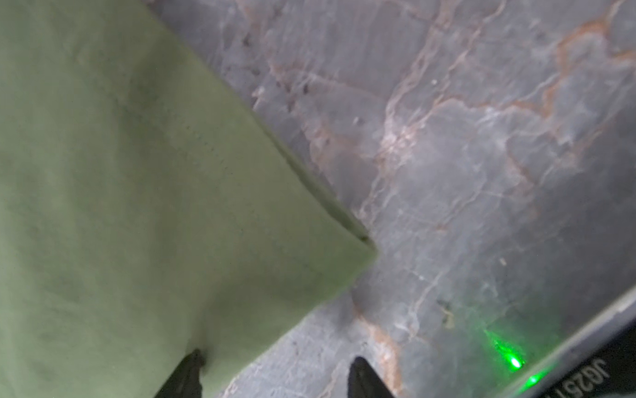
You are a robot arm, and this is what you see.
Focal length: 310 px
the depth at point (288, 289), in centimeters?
around 10.2 cm
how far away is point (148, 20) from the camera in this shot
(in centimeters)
around 7.5 cm
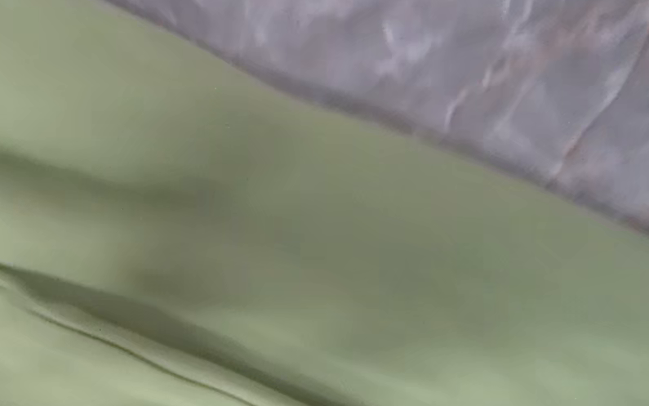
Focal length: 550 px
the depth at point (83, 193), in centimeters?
around 13.0 cm
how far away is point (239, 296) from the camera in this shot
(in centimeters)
around 14.1 cm
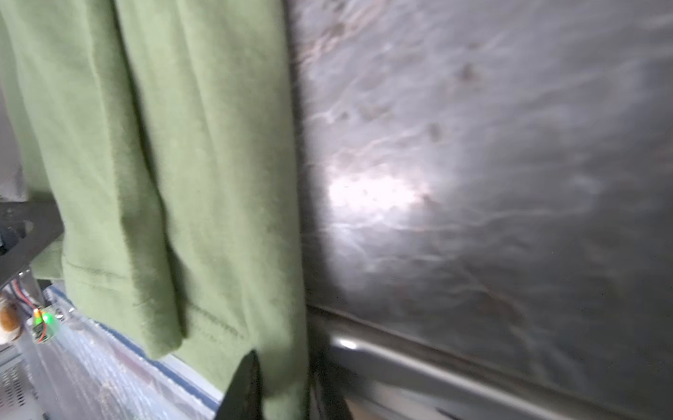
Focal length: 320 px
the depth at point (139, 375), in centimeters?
around 17.8 cm
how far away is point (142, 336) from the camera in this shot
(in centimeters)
around 11.3 cm
